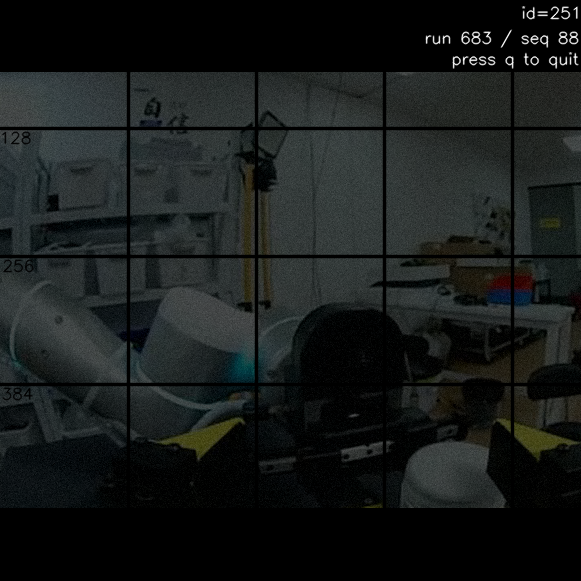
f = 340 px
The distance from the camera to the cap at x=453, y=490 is 0.1 m.
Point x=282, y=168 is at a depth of 2.4 m.
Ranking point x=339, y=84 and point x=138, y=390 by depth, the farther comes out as point x=339, y=84.
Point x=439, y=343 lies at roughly 2.6 m from the camera.
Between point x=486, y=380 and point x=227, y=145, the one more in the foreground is point x=486, y=380.
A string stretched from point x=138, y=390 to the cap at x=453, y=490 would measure 0.3 m.
